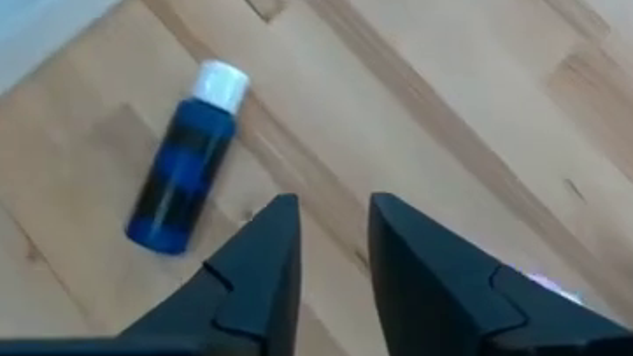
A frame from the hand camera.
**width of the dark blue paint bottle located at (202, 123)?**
About 3.1 cm.

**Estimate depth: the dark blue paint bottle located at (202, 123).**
About 28.7 cm.

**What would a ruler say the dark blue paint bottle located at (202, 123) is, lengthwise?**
It measures roughly 9.9 cm.

